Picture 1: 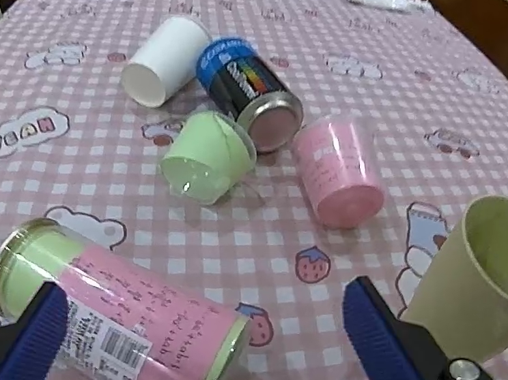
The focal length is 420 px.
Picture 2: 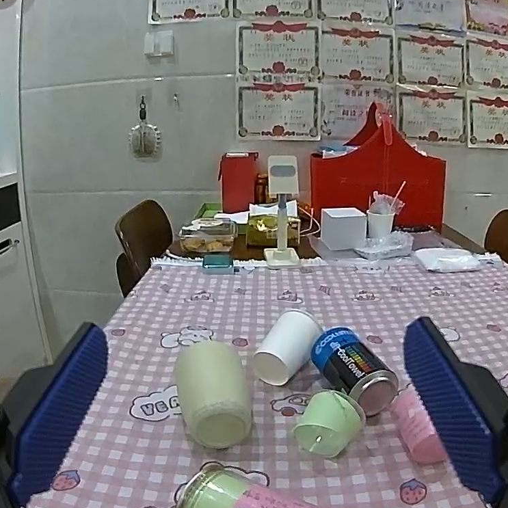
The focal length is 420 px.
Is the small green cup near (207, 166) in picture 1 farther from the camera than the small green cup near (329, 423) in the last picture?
no
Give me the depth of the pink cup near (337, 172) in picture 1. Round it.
0.29 m
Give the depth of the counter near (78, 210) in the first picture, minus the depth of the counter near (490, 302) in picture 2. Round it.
-0.37 m
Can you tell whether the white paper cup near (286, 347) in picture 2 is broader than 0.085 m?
no
